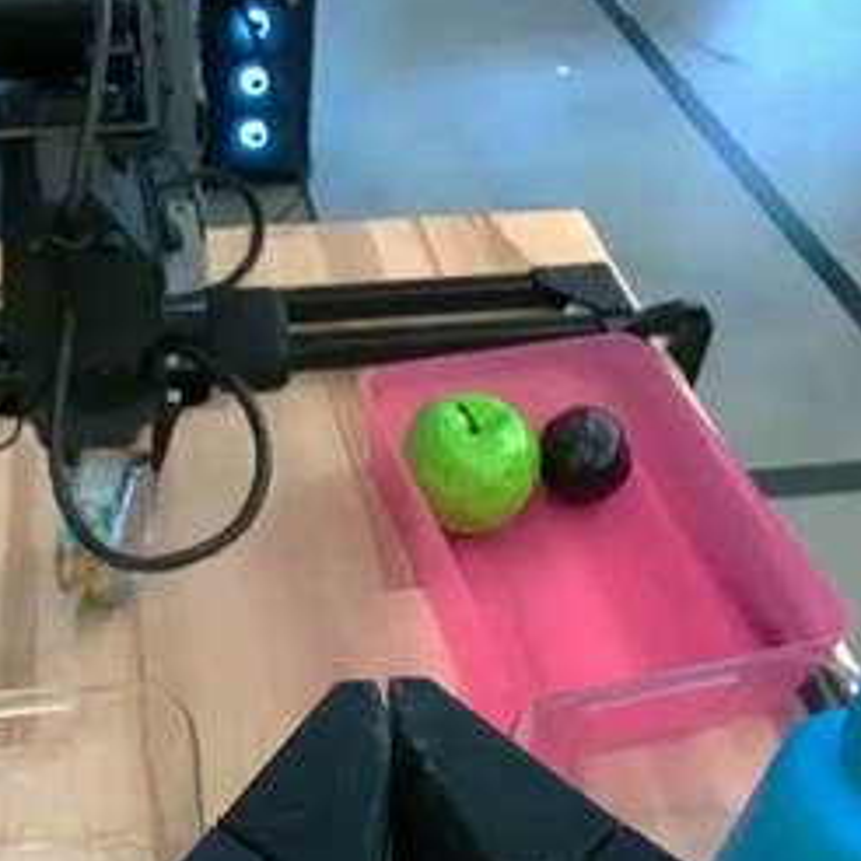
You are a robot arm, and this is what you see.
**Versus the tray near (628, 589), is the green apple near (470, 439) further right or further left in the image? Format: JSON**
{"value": "left"}

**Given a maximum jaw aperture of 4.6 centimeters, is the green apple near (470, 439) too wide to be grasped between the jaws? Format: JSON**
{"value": true}

